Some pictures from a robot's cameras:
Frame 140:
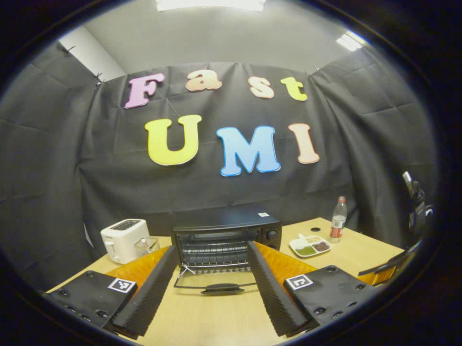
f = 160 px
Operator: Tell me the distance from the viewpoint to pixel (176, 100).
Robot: From the lens, pixel (176, 100) is about 35.9 inches away.
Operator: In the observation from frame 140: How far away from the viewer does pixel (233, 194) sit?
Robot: Relative to the camera, pixel (233, 194) sits at a depth of 34.9 inches.
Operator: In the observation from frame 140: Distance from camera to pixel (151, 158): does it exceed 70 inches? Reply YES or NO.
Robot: NO
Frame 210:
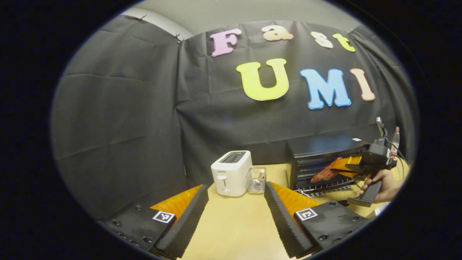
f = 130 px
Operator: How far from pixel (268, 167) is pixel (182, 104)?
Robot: The actual distance between pixel (182, 104) and pixel (268, 167) is close to 32.0 inches.
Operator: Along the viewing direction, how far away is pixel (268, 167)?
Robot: The range from the camera to pixel (268, 167) is 30.3 inches.
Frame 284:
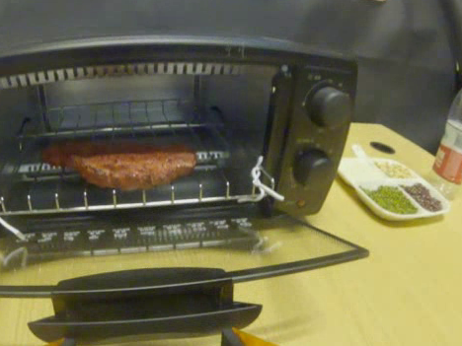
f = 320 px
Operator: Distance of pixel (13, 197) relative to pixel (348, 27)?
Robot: Measured point to point, pixel (348, 27) and pixel (13, 197) are 32.5 inches apart.
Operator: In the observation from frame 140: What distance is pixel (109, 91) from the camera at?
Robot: The distance from the camera to pixel (109, 91) is 31.2 inches.
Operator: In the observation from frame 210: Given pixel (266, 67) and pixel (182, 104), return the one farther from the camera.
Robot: For pixel (266, 67) versus pixel (182, 104), the deeper object is pixel (182, 104).
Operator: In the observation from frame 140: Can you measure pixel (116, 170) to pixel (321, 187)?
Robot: The direct distance between pixel (116, 170) and pixel (321, 187) works out to 53.0 inches.
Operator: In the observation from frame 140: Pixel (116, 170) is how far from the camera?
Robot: Pixel (116, 170) lies at roughly 29.7 inches from the camera.
